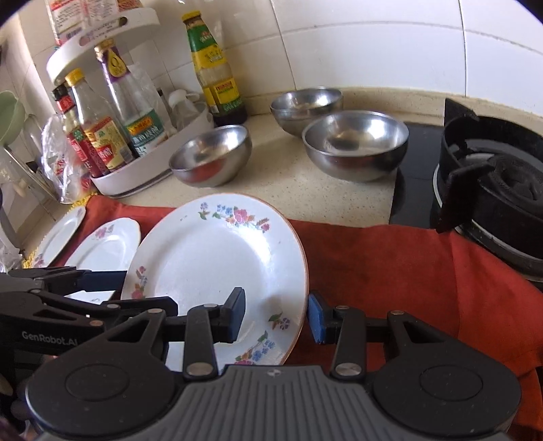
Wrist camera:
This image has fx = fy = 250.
What's the distance from my viewpoint to the counter near x=292, y=183? Roughly 0.29 m.
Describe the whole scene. A kitchen counter is partly covered by a red cloth, with a flower-patterned plate held upright by a black gripper in front. Three metal bowls sit behind the plate, and bottles stand on a white shelf to the left. A black stove is on the right, and white tiles cover the wall.
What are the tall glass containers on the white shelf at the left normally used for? Holding liquids such as sauces
Need to know how much deeper pixel x=289, y=176 is than pixel x=400, y=266. About 0.14 m.
How far are the counter near x=292, y=183 and pixel x=173, y=322 from each other? About 0.24 m, straight-line.
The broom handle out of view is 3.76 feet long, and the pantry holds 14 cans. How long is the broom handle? The broom handle is 3.76 feet long.
the depth at pixel x=292, y=98? I'd say 0.37 m.
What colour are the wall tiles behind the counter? The wall tiles are white.
